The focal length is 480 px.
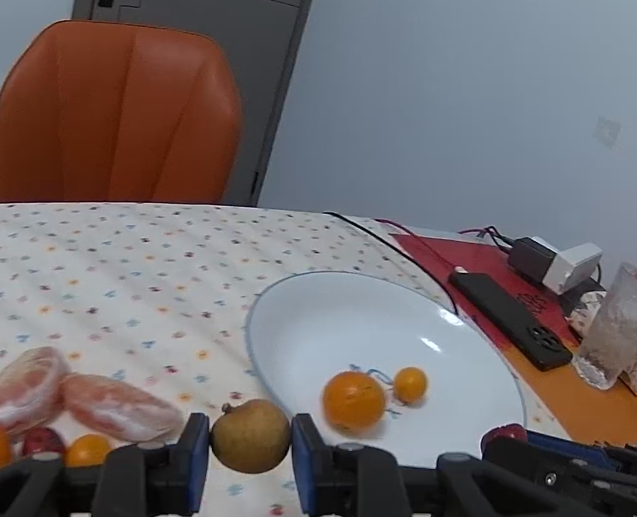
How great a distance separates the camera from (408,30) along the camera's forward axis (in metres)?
1.30

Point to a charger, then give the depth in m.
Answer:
(557, 264), 0.600 m

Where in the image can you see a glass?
[625, 326]

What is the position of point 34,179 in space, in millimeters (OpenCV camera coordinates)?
(-537, -165, 801)

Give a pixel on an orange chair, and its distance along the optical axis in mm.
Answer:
(116, 112), 881 mm

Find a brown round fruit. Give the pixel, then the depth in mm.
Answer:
[251,440], 133 mm

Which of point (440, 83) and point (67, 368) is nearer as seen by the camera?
point (67, 368)

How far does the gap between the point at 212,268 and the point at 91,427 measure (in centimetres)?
20.7

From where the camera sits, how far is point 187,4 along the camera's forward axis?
1574 mm

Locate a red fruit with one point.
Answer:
(43,440)

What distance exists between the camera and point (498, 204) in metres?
1.06

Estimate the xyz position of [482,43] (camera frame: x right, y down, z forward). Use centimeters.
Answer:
(41.9, -53.9, 106.8)

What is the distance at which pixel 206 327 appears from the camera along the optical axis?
344 millimetres

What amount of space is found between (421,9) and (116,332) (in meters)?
1.29

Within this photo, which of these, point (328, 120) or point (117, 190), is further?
point (328, 120)

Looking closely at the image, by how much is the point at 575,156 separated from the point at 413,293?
69.1 centimetres

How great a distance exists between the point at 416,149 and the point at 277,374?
1099mm

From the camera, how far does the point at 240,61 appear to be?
1792 mm

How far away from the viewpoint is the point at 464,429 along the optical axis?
320 millimetres

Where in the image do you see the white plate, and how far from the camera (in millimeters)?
[389, 326], 395 millimeters

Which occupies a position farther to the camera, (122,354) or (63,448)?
(122,354)

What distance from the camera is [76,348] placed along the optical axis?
28.3 centimetres

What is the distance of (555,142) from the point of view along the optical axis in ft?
2.99
